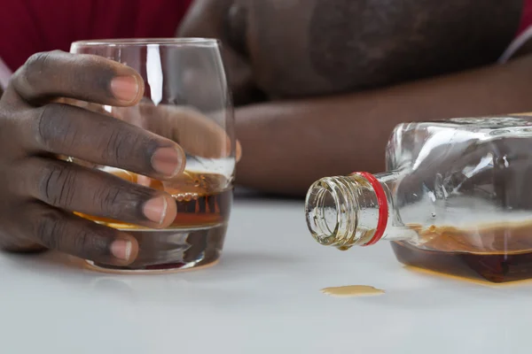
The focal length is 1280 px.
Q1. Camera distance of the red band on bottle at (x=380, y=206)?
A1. Roughly 52.2 cm.

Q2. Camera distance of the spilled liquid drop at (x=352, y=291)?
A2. Roughly 52.6 cm.

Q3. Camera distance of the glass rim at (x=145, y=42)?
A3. Roughly 54.8 cm.

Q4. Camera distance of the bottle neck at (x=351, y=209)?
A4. Roughly 51.4 cm.

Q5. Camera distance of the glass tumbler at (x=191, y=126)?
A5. Roughly 54.6 cm.

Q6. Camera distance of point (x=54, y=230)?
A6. Roughly 57.1 cm.

